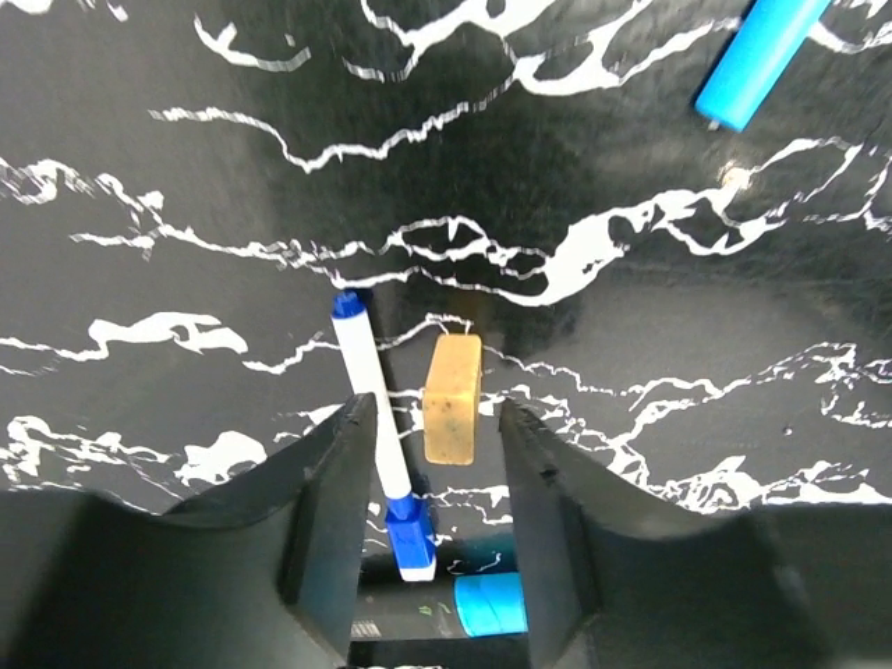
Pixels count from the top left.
Input: open gripper how much for the small yellow block in m?
Output: 0.013 m.
Input: For this image, determine the depth of the blue-tipped white marker near column 410, row 530.
1) 0.186 m
2) 0.300 m
3) 0.482 m
Output: 1
Input: At what distance from the camera does the small yellow block appear?
1) 0.083 m
2) 0.134 m
Output: 2
Input: Based on this photo, what's the distance between the small yellow block near column 450, row 400 and the blue-tipped white marker near column 410, row 530?
1) 0.074 m
2) 0.179 m
3) 0.115 m
4) 0.279 m
Output: 1
